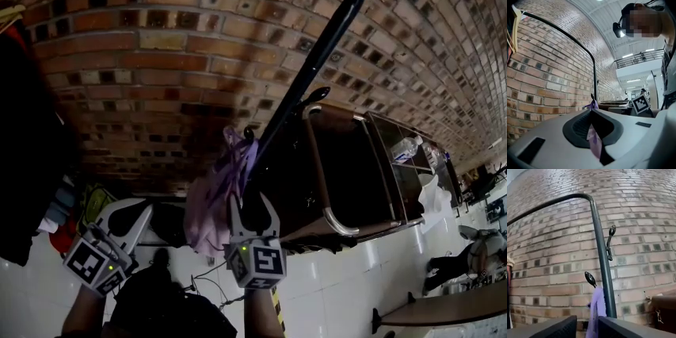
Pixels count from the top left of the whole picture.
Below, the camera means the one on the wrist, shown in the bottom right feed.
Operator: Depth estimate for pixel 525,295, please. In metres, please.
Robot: 0.460 metres
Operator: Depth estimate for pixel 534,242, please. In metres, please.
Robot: 0.619 metres
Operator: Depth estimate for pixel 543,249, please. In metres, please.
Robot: 0.579 metres
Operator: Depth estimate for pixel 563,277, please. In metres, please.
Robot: 0.476 metres
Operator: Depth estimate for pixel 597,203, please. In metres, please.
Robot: 0.688 metres
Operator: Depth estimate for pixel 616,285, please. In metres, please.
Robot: 0.422 metres
